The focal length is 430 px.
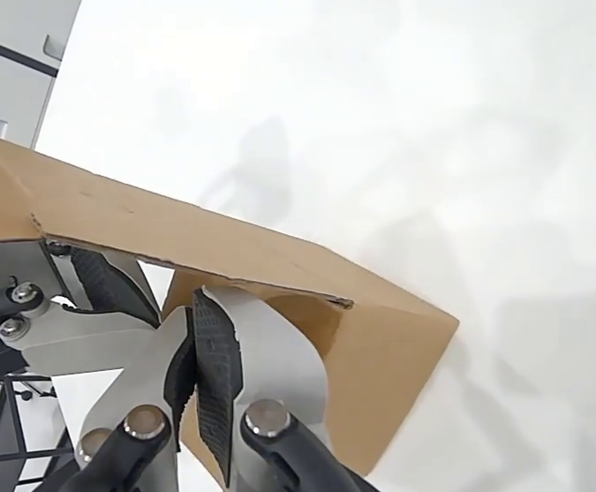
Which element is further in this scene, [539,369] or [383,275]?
[383,275]

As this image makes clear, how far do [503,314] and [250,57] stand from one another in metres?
0.226

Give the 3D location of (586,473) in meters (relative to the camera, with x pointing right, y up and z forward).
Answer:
(0.096, -0.074, 0.139)

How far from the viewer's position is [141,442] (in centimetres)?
7.7

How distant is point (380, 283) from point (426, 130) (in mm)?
72

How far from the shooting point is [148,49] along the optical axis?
394 mm

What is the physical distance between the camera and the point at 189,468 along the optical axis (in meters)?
0.260

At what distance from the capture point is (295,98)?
26.3 centimetres

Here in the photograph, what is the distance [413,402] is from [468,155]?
10.4 cm

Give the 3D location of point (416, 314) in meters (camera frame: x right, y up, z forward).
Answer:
(0.042, -0.025, 0.158)

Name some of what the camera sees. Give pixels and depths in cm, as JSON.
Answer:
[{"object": "carton", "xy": [178, 237], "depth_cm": 11.6}]

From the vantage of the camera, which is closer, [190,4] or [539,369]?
[539,369]

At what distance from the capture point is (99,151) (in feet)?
1.421

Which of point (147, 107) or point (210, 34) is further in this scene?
point (147, 107)

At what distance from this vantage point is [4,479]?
1.186 metres

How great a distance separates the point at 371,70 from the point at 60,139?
434 millimetres

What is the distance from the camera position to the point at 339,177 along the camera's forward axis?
0.231 metres

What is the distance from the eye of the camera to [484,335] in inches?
6.70
